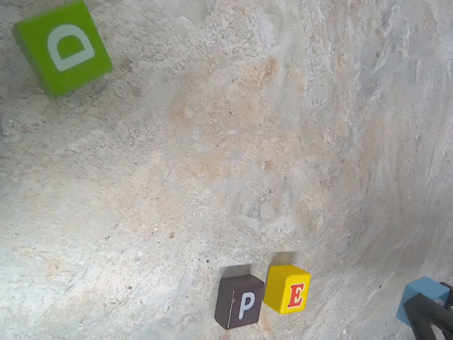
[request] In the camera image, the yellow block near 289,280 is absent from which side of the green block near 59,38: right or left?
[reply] left
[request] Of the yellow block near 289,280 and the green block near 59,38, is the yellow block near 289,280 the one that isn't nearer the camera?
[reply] yes
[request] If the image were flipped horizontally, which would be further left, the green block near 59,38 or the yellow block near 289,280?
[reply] the yellow block
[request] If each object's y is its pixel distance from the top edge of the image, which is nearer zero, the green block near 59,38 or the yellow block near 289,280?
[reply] the green block
